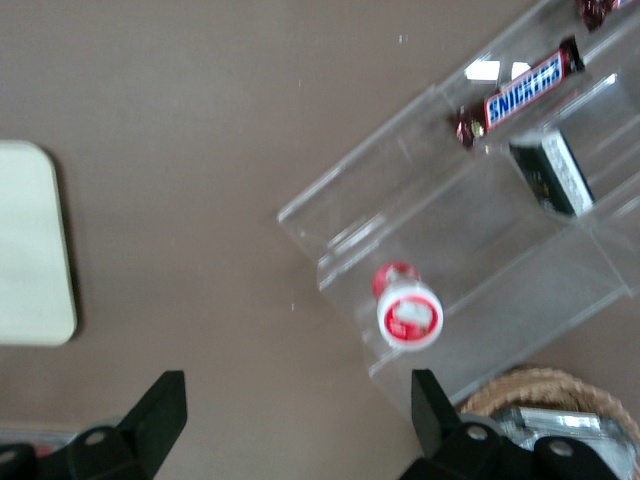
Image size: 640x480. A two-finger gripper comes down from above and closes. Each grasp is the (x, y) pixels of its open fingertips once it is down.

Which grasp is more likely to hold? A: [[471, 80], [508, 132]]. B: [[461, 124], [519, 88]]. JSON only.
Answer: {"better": "A", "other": "too_narrow"}

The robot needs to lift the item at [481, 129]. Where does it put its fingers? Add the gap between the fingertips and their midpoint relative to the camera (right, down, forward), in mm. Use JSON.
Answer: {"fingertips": [[495, 76], [518, 116]], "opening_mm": 51, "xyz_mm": [200, -158, 419]}

